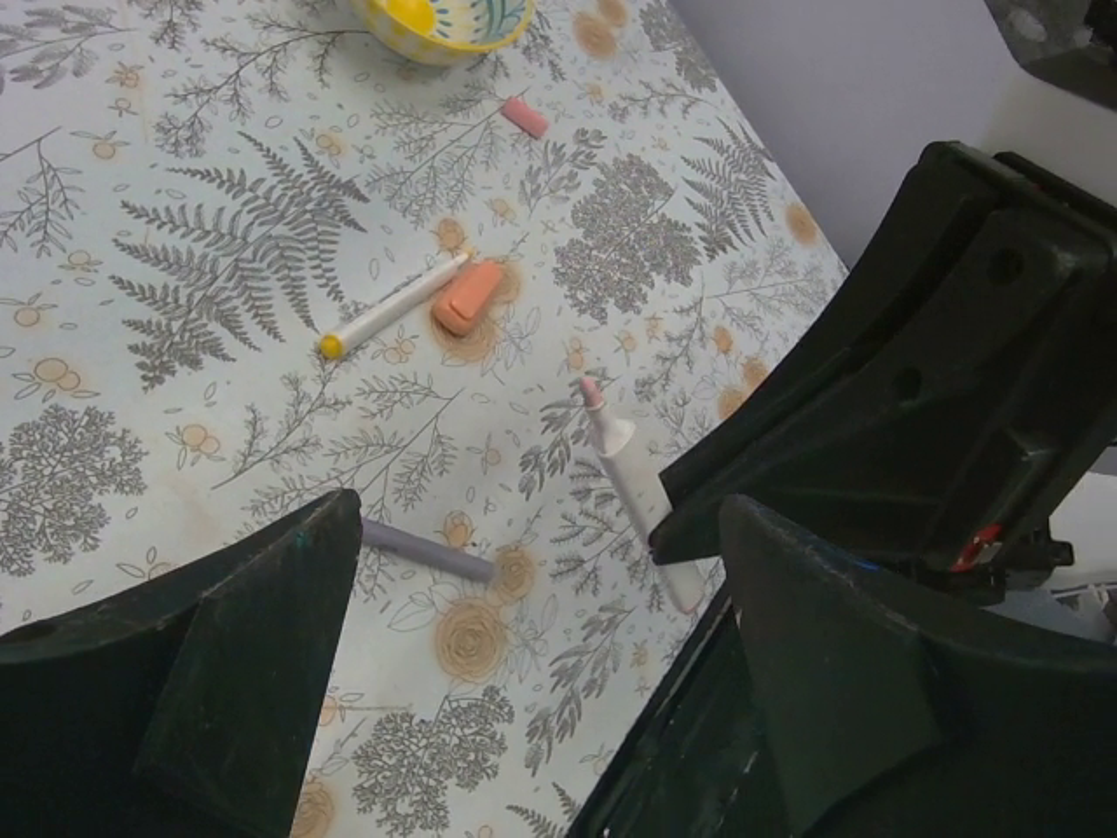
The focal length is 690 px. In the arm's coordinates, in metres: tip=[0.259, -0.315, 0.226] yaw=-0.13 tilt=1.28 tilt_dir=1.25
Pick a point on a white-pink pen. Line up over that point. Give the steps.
White-pink pen: pixel (625, 461)
Where the gripper would land: (299, 592)
Error right in the image ≈ 0.029 m
Error up in the image ≈ 0.017 m
Image right, in the arm's axes = (cos(yaw), sin(yaw)) = (cos(-0.13), sin(-0.13)) = (0.992, -0.130)
Image up, in the arm's axes = (-sin(yaw), cos(yaw)) = (0.130, 0.992)
Move = error right × image right + error up × image up = 0.029 × (0.992, -0.130) + 0.017 × (0.130, 0.992) = (0.031, 0.013) m
Goal = tip + move = (0.259, -0.315) + (0.031, 0.013) = (0.290, -0.302) m
Length of the move = √(0.031² + 0.013²) = 0.034 m
Lined up already (within 0.02 m)? 0.034 ≥ 0.02, so no
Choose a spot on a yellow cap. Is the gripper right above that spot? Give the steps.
Yellow cap: pixel (332, 350)
Where the gripper would land: (299, 592)
Error right in the image ≈ -0.002 m
Error up in the image ≈ 0.116 m
Image right, in the arm's axes = (cos(yaw), sin(yaw)) = (cos(-0.13), sin(-0.13)) = (0.992, -0.130)
Image up, in the arm's axes = (-sin(yaw), cos(yaw)) = (0.130, 0.992)
Move = error right × image right + error up × image up = -0.002 × (0.992, -0.130) + 0.116 × (0.130, 0.992) = (0.013, 0.115) m
Goal = tip + move = (0.259, -0.315) + (0.013, 0.115) = (0.272, -0.200) m
Length of the move = √(0.013² + 0.115²) = 0.116 m
Lined up (within 0.02 m)? 0.116 ≥ 0.02, so no
